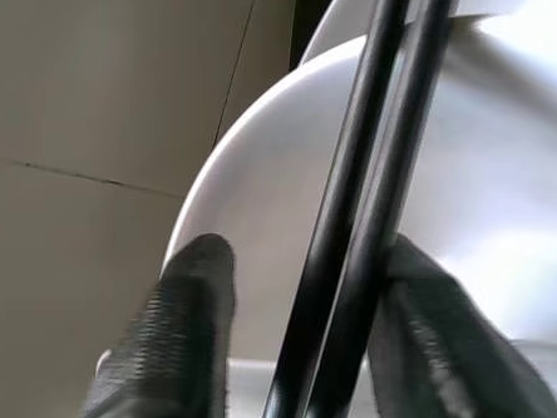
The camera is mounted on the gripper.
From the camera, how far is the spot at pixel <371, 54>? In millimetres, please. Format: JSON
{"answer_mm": 103}
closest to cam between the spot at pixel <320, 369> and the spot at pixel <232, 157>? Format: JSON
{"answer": "spot at pixel <320, 369>"}
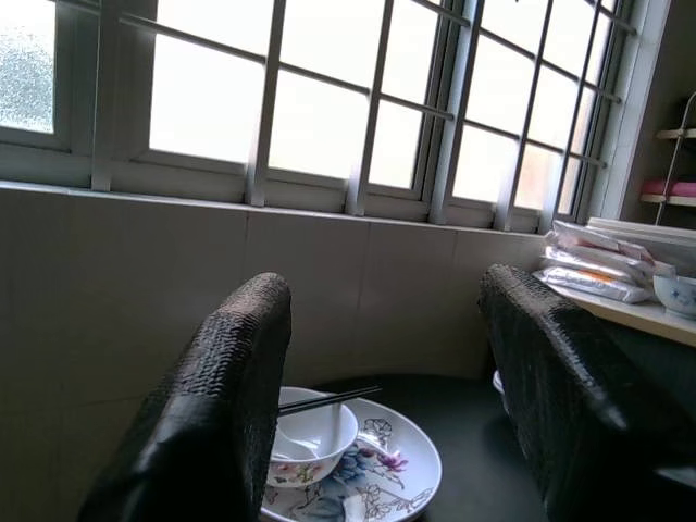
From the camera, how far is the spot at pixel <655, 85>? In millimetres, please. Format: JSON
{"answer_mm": 1135}
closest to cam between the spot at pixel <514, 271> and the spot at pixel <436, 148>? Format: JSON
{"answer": "spot at pixel <514, 271>"}
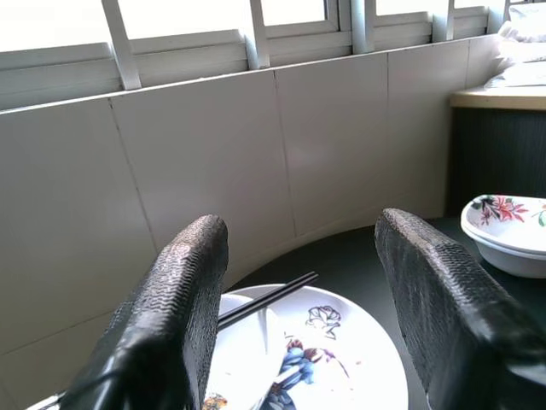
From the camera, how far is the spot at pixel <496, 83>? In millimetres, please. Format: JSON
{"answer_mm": 576}
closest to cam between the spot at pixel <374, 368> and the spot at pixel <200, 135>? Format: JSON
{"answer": "spot at pixel <374, 368>"}
